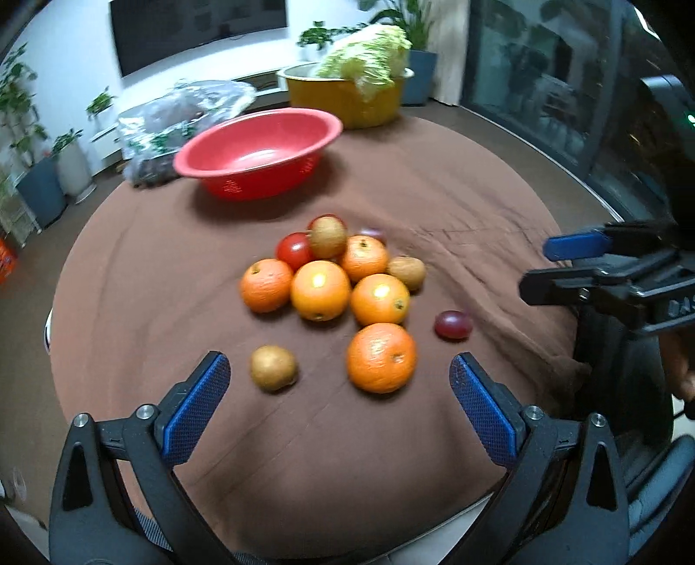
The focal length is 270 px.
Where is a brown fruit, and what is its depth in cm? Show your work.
Pixel: (408, 269)
Edges: (393, 258), (422, 281)
Apparent size = sqrt((422 - 393)^2 + (281 - 258)^2) = 37 px
Actual size ≈ 2.6 cm
Depth = focal length * actual size / apparent size = 270 * 2.6 / 37 = 19.0 cm
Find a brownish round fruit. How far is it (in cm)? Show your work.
Pixel: (326, 234)
Edges: (323, 216), (332, 257)
Apparent size = sqrt((332 - 323)^2 + (257 - 216)^2) = 42 px
Actual size ≈ 2.9 cm
Depth = focal length * actual size / apparent size = 270 * 2.9 / 42 = 18.6 cm
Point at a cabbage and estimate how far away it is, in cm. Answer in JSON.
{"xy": [372, 55], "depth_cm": 27.6}
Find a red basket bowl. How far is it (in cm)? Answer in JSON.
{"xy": [254, 155], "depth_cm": 33.4}
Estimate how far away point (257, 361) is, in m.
0.142
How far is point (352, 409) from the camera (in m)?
0.140
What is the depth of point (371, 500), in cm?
10.6
